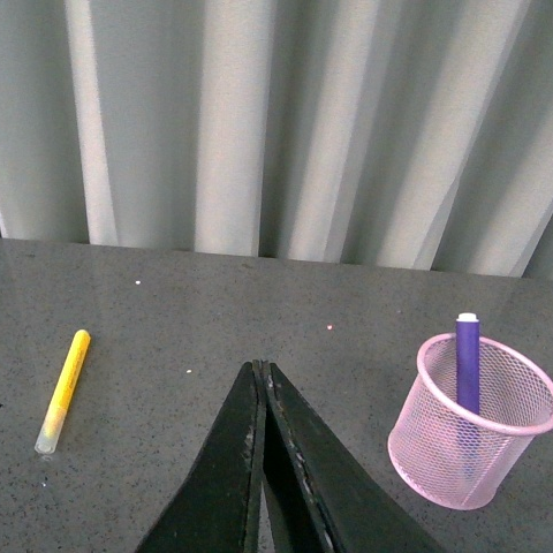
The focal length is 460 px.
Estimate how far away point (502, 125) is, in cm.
54.1
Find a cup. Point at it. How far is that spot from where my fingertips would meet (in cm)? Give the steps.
Where the fingertips would meet: at (250, 380), depth: about 10.2 cm
Cup: at (472, 419), depth: about 27.8 cm
Ahead = object depth - fingertip depth = 27.8 - 10.2 = 17.6 cm
Right of the fingertips: about 15.1 cm
Down from the fingertips: about 6.2 cm
Total distance = sqrt(ahead^2 + right^2 + down^2) = sqrt(17.6^2 + 15.1^2 + 6.2^2) = 24.0 cm
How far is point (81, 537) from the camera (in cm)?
30.0
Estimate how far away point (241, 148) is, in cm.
53.2
